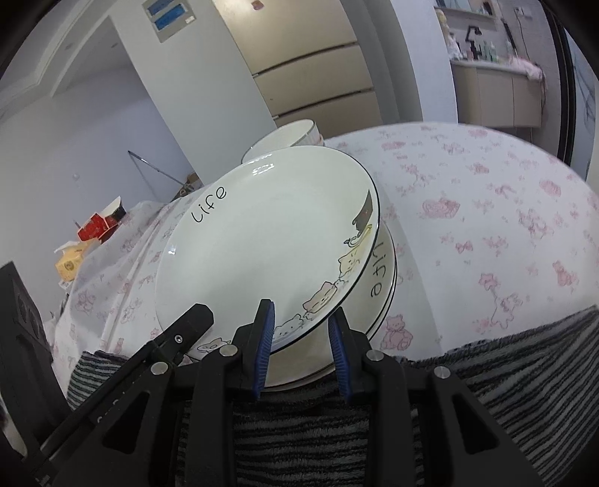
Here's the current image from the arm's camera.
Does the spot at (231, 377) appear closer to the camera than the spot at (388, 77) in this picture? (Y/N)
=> Y.
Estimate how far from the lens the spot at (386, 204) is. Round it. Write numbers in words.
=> Twenty-six centimetres.
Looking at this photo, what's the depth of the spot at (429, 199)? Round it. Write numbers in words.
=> Twenty-three centimetres.
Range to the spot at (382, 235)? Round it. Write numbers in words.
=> Seventeen centimetres.
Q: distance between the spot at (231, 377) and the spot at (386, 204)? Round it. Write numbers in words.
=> Twenty-five centimetres.
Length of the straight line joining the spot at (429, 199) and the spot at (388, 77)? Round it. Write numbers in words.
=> One hundred fifty-one centimetres.
